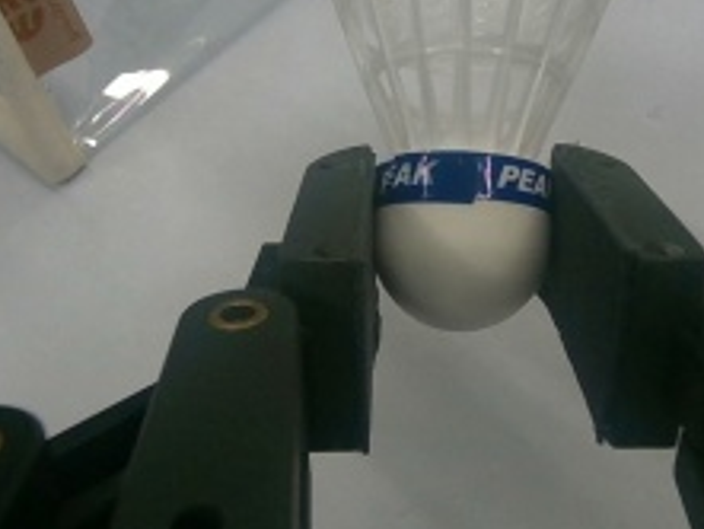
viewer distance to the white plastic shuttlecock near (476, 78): 9.9 centimeters
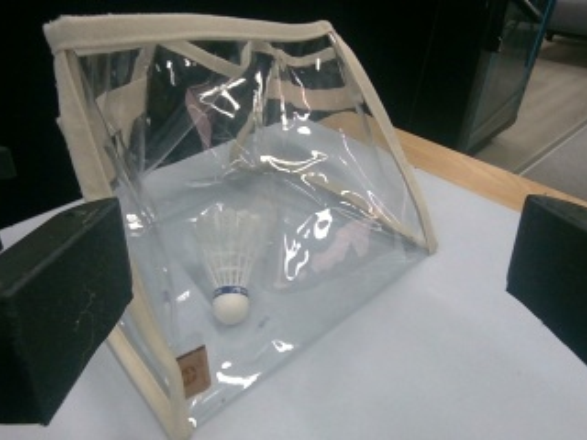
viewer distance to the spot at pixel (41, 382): 6.1 centimeters
